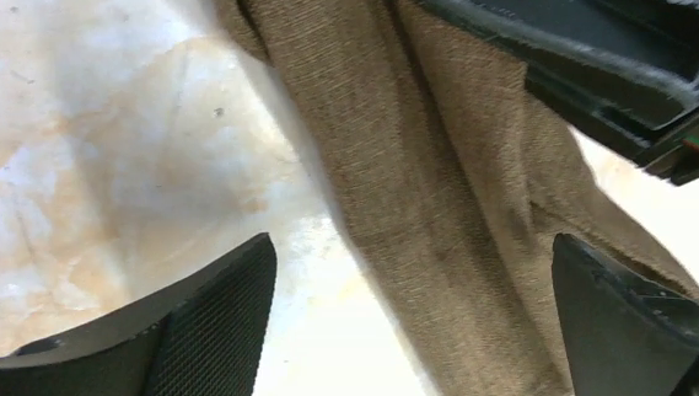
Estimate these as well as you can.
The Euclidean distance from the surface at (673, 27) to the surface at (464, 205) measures 8.6 cm.
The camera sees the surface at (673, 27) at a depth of 12.0 cm.
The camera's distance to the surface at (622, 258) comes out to 17.3 cm.
